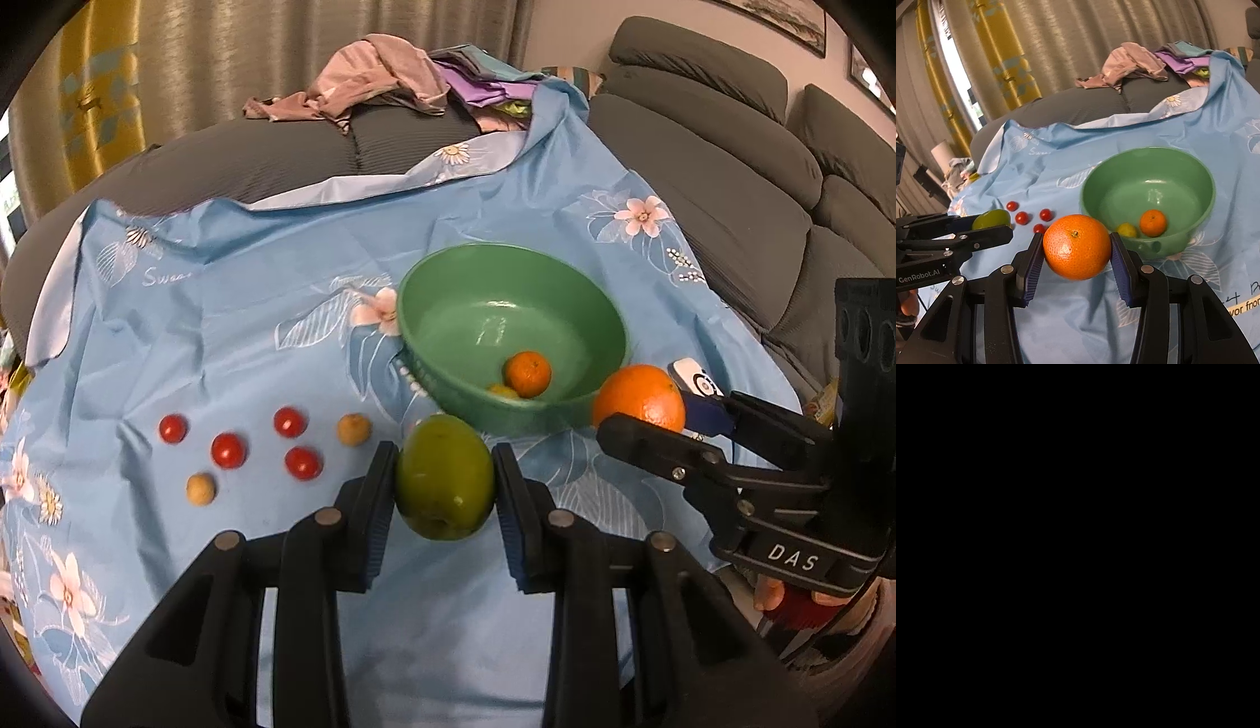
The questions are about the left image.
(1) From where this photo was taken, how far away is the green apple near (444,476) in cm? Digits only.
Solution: 9.5
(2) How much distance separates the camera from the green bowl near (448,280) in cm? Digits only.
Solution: 34.4
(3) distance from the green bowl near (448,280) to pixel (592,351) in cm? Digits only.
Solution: 16.4
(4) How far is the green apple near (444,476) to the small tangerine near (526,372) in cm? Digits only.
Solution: 21.1
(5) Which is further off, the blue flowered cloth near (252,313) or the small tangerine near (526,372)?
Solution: blue flowered cloth
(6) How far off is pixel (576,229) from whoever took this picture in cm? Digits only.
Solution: 58.2
